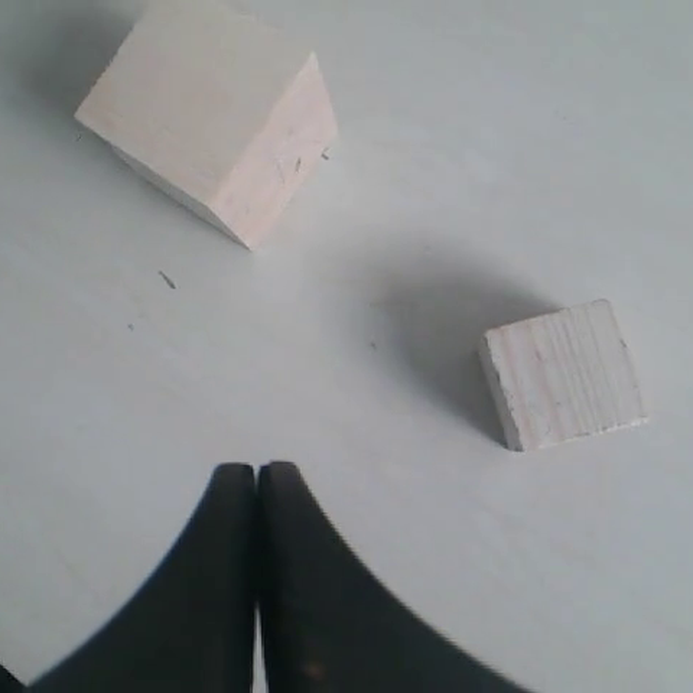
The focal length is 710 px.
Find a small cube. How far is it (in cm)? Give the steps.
Location: (559, 368)
Edge pixels: (544, 315), (578, 437)
Size in pixels = √((578 − 544)² + (437 − 315)²) = 127 px
Real size ≈ 4.9 cm
Distance = focal length × real size ÷ size in pixels = 710 × 4.9 ÷ 127 = 27.4 cm
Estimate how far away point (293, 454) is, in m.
0.357
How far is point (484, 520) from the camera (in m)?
0.328
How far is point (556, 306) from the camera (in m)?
0.334
